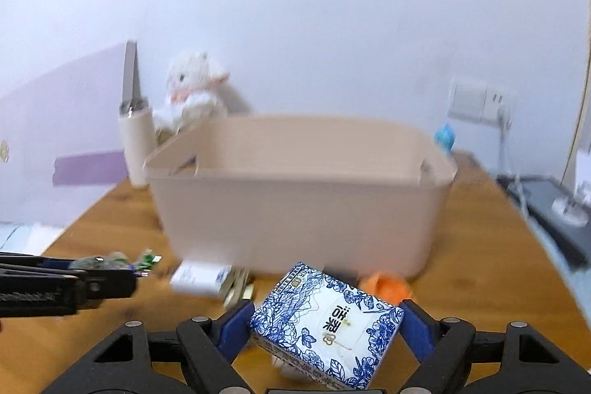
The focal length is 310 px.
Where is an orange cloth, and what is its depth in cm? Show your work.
Position in the image: (388, 285)
Edge pixels: (367, 277), (412, 298)
Apparent span = sqrt((412 - 367)^2 + (298 - 277)^2) = 50 px
Real span: about 4.5 cm
Distance = focal length * real span / apparent span = 310 * 4.5 / 50 = 27.9 cm
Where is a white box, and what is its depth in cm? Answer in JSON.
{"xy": [197, 276], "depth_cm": 28.0}
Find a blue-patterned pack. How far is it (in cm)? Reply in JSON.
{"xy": [327, 326], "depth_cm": 12.2}
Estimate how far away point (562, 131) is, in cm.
61.8
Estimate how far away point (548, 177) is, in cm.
69.3
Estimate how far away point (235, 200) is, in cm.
24.2
